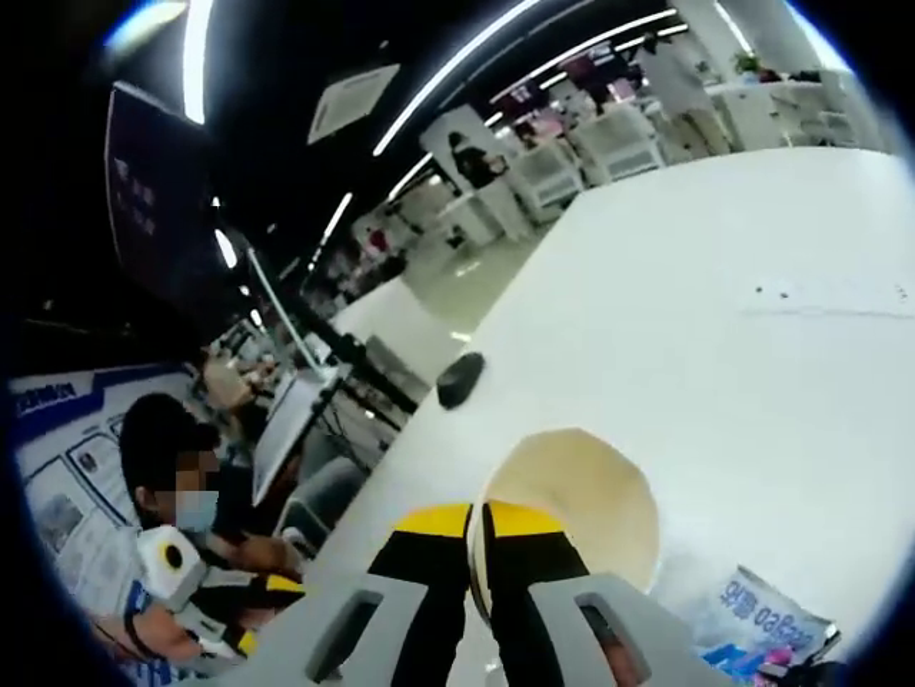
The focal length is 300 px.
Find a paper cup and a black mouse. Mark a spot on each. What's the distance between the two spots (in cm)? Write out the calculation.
Paper cup: at (566, 473), depth ≈ 12.9 cm
Black mouse: at (455, 382), depth ≈ 43.5 cm
Difference across the image ≈ 7.0 cm
Depth difference = 43.5 - 12.9 = 30.6 cm
Total distance = sqrt(difference across the image^2 + depth difference^2) = sqrt(7.0^2 + 30.6^2) = 31.4 cm
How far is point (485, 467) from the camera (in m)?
0.321
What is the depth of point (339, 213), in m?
4.318
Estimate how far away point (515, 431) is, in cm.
33.3
